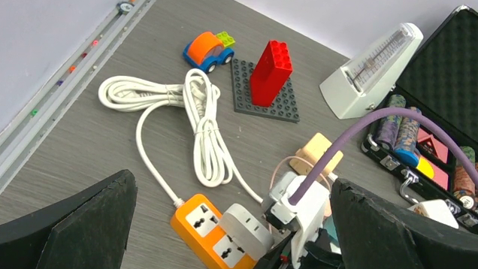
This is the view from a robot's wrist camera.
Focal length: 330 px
[request] To back the gripper away from the orange power strip along the image's horizontal axis, should it move left or right?
[reply] right
[request] Please state how far the orange power strip at 228,261 has to travel left/right, up/down and forward/back, in directions relative to the camera, to get to the white plug at 239,224. (Unit: m) Positive means left and up and forward.
[reply] (-0.014, 0.052, -0.027)
